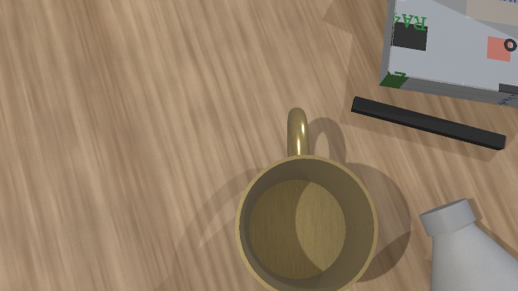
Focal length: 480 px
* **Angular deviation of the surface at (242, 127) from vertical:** 90°
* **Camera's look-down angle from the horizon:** 79°
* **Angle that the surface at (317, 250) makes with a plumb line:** 90°
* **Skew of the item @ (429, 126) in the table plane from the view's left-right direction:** 15°
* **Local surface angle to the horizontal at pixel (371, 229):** 86°
